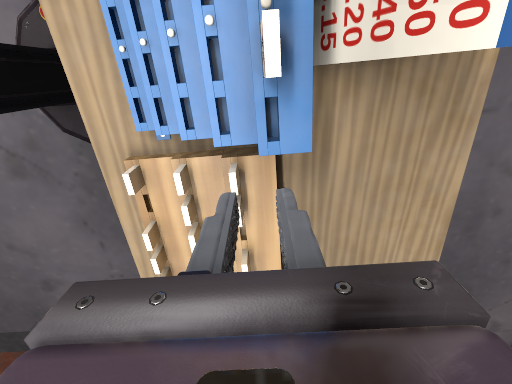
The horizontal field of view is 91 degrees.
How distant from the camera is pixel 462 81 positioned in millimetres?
394

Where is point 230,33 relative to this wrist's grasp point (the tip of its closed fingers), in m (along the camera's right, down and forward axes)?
(-0.024, -0.150, 0.063)

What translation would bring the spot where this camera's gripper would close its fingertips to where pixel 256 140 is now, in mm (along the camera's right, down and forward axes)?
(0, -62, 104)

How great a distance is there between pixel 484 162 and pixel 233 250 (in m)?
1.663

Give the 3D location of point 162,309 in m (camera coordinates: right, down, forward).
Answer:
(-0.024, 0.031, 0.066)

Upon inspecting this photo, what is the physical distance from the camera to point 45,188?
135.5cm

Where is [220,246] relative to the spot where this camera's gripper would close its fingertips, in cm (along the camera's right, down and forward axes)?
(-1.6, 1.6, -5.4)

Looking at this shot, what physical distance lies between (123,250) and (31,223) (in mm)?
521

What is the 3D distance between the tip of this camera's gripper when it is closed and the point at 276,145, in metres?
0.080

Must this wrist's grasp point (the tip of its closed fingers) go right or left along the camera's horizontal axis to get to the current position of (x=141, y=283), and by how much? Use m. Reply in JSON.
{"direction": "left", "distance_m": 0.035}

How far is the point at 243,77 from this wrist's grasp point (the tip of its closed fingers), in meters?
0.142

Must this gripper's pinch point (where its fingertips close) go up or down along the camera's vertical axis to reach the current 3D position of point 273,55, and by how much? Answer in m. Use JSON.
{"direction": "up", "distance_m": 0.093}

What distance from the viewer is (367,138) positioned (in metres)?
0.433

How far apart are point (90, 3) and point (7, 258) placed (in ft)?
6.227

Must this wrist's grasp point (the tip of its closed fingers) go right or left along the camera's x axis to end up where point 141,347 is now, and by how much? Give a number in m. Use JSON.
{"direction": "left", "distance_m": 0.026}

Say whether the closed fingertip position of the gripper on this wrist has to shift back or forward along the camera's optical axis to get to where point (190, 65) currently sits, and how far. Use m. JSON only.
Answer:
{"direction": "forward", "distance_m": 0.114}

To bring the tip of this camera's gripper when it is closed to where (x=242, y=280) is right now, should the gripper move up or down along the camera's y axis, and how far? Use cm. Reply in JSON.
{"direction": "down", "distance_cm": 1.8}

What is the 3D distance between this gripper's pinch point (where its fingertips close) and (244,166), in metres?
0.242

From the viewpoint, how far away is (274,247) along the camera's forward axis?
0.468 meters

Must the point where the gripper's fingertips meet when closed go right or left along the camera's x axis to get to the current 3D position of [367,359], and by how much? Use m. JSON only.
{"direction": "right", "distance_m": 0.021}
